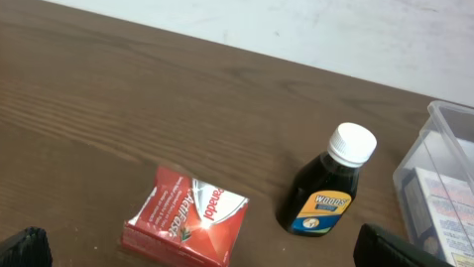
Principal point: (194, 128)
1. If the gripper had to move its fingertip point to the small dark bottle, what x, y, z displacement in cm along the camera axes (x right, y up, z backward) would that be?
(10.5, -2.2, -16.7)
